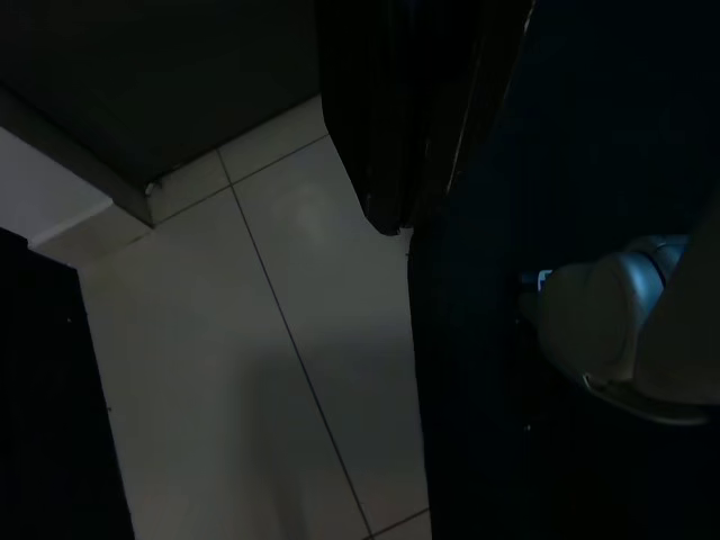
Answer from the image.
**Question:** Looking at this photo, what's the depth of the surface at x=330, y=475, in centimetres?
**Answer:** about 63.9cm

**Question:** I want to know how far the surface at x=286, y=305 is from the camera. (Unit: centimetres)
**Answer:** about 73.9cm

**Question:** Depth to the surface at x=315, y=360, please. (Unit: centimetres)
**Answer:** about 69.8cm

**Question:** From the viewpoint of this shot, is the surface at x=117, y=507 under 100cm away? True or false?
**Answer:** true

